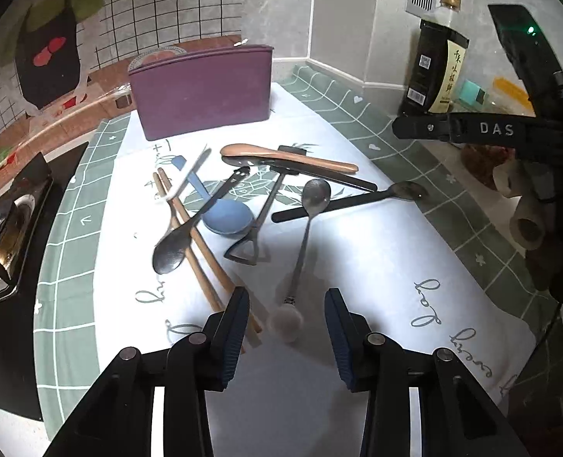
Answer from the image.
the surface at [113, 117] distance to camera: 34.4 centimeters.
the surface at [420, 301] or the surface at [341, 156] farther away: The surface at [341, 156].
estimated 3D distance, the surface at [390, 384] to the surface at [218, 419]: 10.4 centimeters.
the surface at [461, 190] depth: 21.3 centimeters.
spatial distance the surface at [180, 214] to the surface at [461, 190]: 29.8 centimeters.
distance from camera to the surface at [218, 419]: 9.8 centimeters.
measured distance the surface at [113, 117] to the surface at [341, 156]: 43.4 centimeters.
